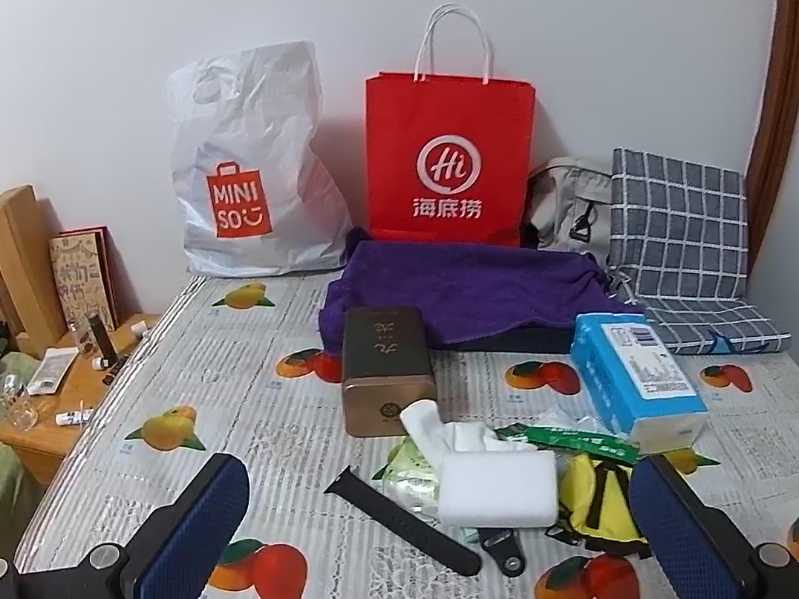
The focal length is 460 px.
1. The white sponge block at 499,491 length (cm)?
about 8.0 centimeters
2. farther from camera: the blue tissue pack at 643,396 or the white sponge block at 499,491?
the blue tissue pack
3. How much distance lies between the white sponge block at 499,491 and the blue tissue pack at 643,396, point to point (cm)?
about 17.2 centimeters
